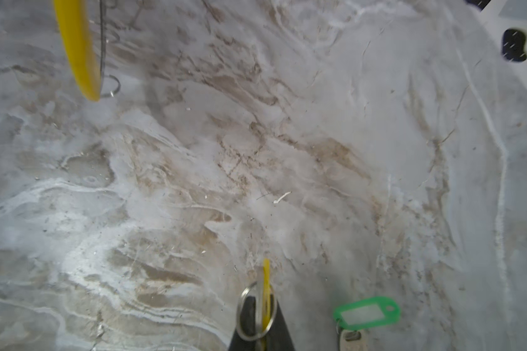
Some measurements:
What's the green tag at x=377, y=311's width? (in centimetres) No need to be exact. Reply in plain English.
The estimated width of the green tag at x=377, y=311 is 2 cm.
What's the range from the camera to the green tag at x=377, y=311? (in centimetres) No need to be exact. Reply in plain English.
Measured from the camera, the green tag at x=377, y=311 is 15 cm away.
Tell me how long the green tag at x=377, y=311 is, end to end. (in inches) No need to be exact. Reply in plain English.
A ruler laid along the green tag at x=377, y=311 would read about 2 in.
